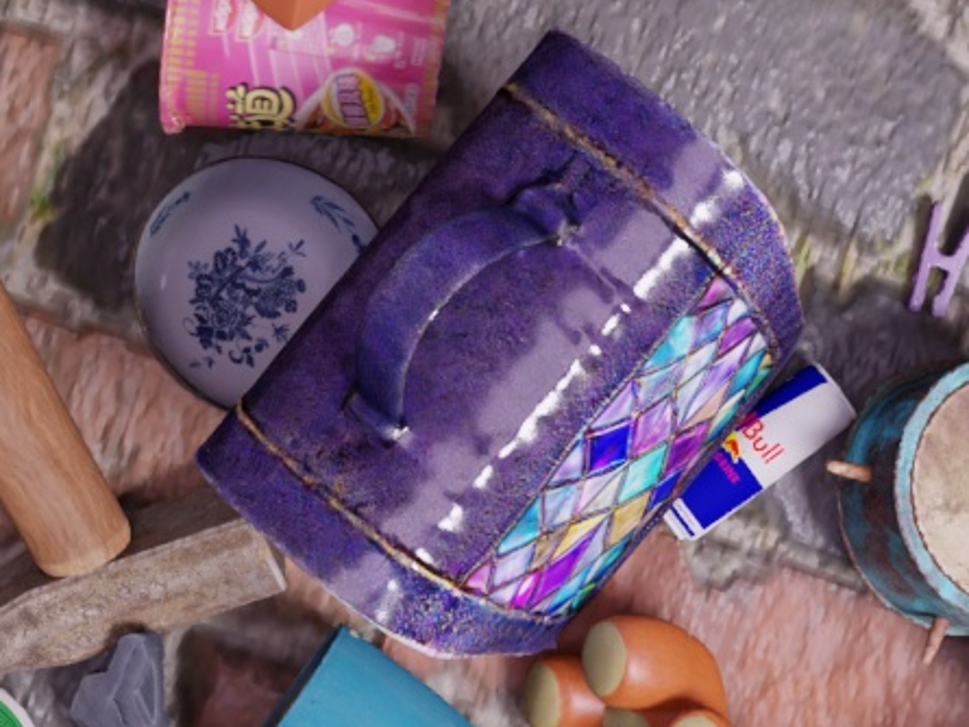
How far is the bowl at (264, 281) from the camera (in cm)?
83.7
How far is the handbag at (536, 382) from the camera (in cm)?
76.0
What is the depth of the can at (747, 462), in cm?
87.2
